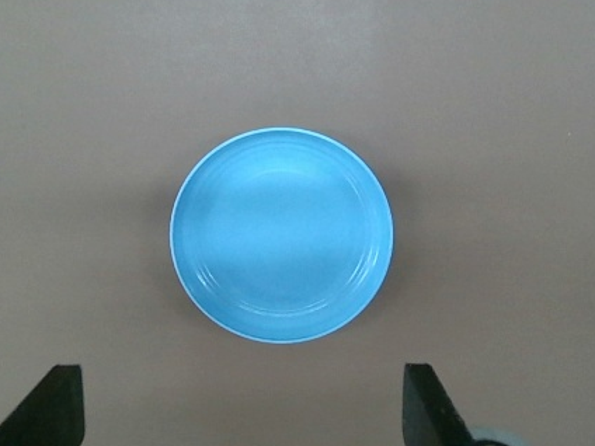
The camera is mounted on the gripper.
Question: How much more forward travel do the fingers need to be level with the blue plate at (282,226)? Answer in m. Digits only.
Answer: 0.338

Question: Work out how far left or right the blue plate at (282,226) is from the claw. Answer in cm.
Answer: 1.3 right

